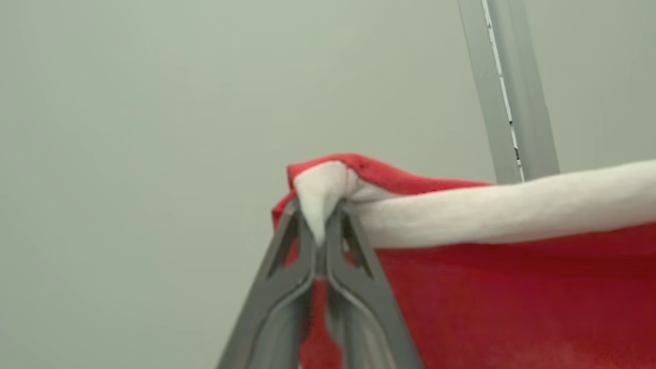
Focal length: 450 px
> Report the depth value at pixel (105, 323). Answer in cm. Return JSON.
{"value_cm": 45.3}
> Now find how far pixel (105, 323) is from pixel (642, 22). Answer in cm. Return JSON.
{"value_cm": 70.6}
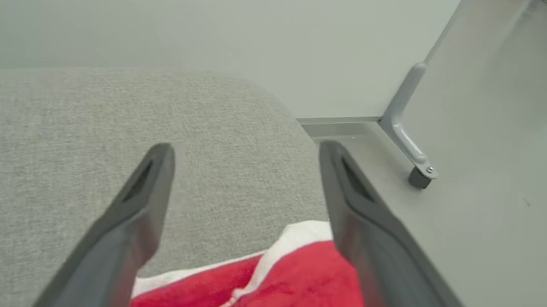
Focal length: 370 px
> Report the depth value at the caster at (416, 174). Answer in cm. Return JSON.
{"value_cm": 100.2}
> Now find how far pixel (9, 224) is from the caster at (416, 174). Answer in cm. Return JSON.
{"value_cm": 96.4}
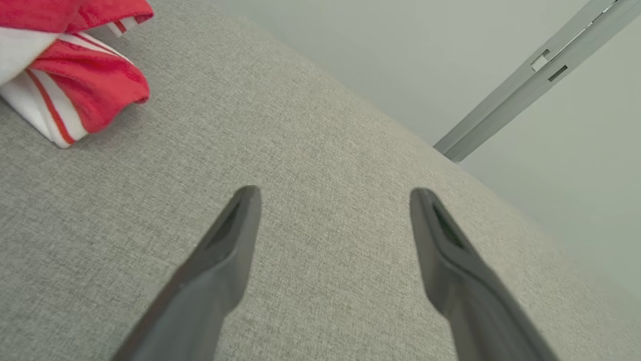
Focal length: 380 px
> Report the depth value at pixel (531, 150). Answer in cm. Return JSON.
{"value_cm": 73.5}
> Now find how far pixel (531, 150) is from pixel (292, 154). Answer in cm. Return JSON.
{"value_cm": 64.1}
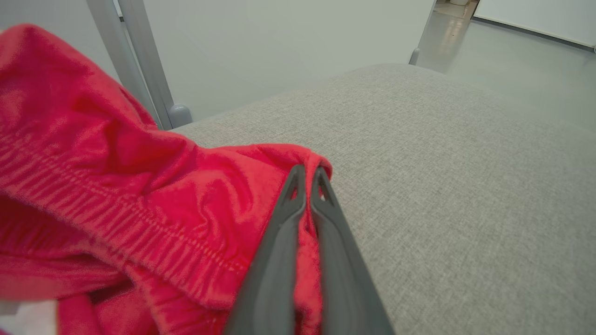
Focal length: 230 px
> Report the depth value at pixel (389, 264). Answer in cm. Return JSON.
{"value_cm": 11.6}
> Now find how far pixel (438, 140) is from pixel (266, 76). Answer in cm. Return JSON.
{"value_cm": 46.0}
